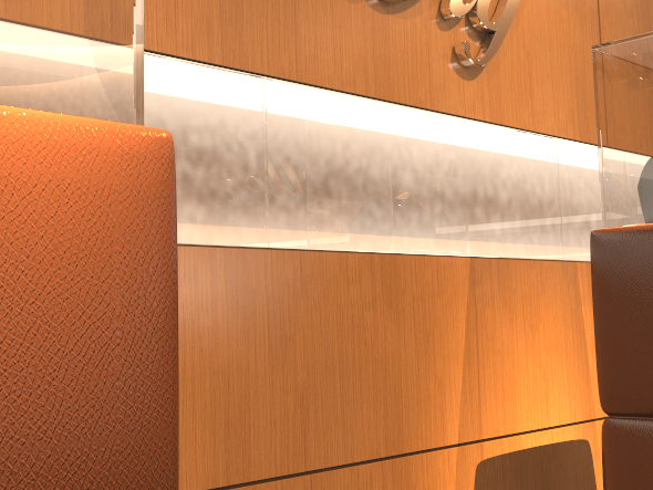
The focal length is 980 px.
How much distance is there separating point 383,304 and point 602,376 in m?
0.60

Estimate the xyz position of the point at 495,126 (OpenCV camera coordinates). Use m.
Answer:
(0.51, -0.36, 2.91)

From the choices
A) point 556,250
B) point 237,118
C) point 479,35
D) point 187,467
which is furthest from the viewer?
point 556,250

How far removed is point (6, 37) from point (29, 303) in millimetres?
276

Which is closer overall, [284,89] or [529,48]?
[284,89]

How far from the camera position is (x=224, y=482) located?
212cm

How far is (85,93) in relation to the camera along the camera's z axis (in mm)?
1073

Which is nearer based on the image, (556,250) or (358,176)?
(358,176)

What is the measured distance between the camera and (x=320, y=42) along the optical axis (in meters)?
2.42

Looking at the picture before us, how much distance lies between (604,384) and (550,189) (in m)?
0.79

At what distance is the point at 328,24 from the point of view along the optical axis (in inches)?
96.2

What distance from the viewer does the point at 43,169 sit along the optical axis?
986 millimetres

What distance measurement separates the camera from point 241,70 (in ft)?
7.37

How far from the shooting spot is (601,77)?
259 centimetres

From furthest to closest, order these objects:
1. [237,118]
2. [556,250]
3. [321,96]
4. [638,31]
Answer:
[638,31] > [556,250] > [321,96] > [237,118]

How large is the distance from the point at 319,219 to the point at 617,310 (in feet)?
2.65

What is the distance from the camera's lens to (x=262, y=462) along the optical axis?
2198 mm

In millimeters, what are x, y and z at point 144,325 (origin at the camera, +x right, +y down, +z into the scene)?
(-191, 85, 1053)

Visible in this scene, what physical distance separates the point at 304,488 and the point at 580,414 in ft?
3.91

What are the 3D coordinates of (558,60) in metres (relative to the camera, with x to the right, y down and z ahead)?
(0.77, -0.61, 3.18)

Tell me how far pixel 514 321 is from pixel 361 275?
657 millimetres

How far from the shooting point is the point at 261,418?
220 centimetres

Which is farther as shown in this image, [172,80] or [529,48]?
[529,48]
